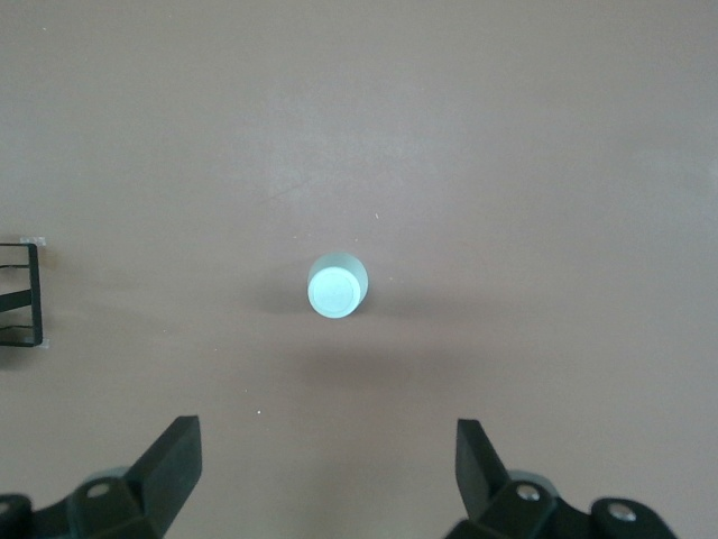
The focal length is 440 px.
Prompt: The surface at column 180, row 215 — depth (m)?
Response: 0.538

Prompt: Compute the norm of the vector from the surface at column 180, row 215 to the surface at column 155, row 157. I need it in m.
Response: 0.075

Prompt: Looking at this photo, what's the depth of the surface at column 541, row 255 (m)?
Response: 0.546

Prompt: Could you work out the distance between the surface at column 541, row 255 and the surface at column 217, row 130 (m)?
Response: 0.429

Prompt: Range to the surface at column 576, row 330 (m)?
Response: 0.558

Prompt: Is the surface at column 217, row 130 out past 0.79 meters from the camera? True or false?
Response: False.

